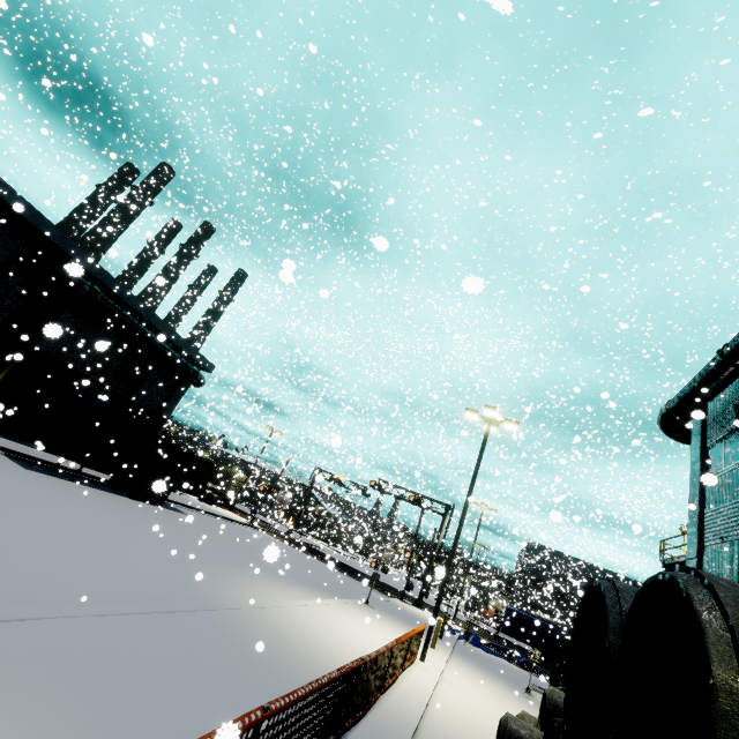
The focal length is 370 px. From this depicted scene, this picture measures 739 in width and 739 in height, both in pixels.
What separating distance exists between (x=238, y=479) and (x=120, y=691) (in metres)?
41.2

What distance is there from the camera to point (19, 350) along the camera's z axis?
67.9 feet

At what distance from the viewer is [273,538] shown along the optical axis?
36.0 m

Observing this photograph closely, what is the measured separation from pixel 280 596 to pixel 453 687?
687cm

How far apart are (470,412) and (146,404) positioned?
81.1 ft

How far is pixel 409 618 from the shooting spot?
73.9ft

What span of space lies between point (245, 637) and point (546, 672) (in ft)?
92.2

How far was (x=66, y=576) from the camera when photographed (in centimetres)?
771

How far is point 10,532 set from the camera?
8.66 meters

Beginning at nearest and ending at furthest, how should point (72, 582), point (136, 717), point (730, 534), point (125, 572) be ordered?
point (136, 717), point (72, 582), point (125, 572), point (730, 534)

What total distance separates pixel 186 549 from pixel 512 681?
1698 centimetres

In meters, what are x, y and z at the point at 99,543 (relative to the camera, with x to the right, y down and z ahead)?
(-7.92, 5.10, 10.85)

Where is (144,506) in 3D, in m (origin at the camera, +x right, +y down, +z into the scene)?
(-12.59, 7.67, 20.72)

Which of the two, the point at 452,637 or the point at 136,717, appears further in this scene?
the point at 452,637

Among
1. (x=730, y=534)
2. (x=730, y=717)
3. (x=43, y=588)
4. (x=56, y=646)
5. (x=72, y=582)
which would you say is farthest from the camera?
(x=730, y=534)

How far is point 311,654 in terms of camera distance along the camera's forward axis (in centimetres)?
890

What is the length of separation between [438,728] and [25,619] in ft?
28.2

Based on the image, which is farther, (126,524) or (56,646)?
(126,524)

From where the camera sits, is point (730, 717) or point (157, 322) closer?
point (730, 717)

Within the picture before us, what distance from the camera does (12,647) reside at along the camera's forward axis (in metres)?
4.48

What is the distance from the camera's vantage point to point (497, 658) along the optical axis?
23875mm

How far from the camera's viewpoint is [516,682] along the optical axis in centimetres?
1856

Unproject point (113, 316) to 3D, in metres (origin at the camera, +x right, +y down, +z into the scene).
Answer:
(-16.15, -3.32, 23.33)
